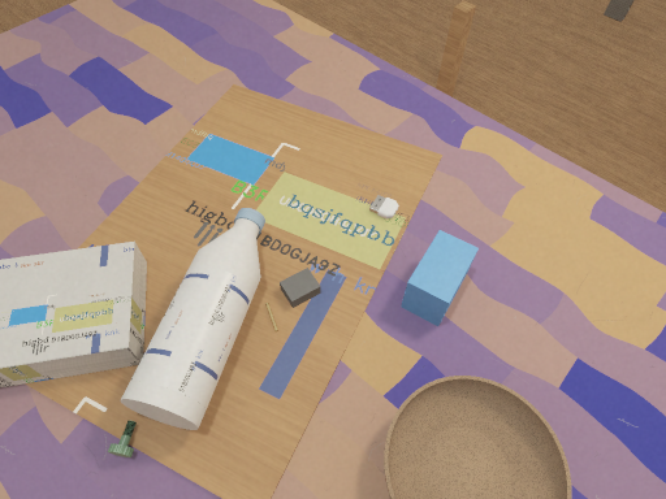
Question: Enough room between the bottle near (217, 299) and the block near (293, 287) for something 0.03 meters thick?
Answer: No.

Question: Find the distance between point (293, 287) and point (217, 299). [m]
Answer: 0.09 meters.

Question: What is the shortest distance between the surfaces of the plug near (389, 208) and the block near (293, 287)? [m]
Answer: 0.11 meters.

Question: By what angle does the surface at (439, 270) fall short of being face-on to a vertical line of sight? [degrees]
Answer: 0 deg.

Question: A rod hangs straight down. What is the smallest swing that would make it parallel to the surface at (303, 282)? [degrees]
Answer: 90 deg.

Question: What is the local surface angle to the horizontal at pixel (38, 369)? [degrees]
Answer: 90 deg.

